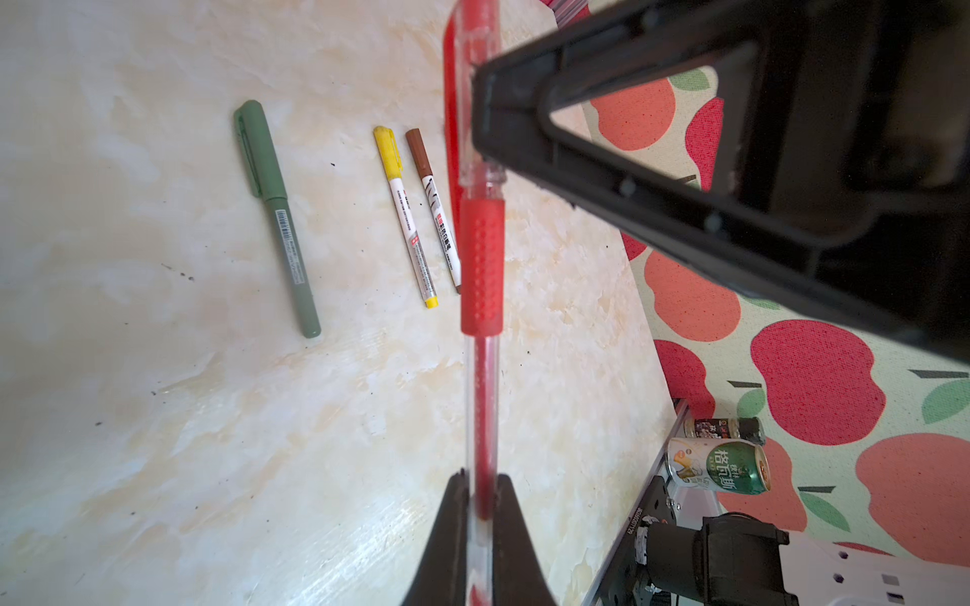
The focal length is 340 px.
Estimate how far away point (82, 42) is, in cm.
16.6
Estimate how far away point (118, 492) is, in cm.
14.3
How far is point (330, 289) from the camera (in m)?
0.225
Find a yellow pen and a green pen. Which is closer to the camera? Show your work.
Yellow pen: at (382, 133), depth ≈ 26.9 cm
Green pen: at (254, 137), depth ≈ 20.2 cm
Depths: 20.2 < 26.9
Answer: green pen
